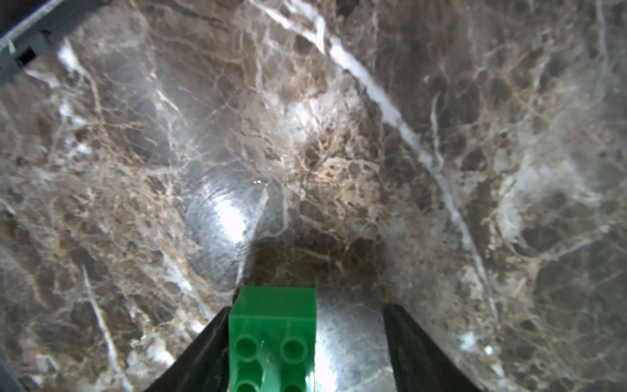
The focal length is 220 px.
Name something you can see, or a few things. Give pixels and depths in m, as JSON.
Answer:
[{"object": "green brick", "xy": [271, 325], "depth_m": 0.075}]

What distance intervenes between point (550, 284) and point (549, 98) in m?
0.07

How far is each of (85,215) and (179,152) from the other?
0.05 meters

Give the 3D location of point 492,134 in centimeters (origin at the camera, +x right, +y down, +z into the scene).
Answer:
(7.3, -2.0, 8.6)

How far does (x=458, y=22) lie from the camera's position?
81mm

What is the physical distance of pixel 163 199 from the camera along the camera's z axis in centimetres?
9.2

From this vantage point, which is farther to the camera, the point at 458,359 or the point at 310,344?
the point at 458,359

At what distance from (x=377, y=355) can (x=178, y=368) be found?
0.08 m

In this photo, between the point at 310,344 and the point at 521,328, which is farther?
the point at 521,328

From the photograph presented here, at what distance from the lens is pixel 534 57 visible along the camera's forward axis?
82 mm

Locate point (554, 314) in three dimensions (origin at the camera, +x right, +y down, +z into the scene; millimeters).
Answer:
(107, 50, 95)

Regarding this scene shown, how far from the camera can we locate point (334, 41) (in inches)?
3.28

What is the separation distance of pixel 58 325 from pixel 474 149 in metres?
0.20

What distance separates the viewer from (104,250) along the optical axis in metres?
0.10

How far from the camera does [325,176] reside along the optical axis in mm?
90

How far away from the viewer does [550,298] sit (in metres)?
0.09

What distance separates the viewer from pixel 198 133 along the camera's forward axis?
0.09 m
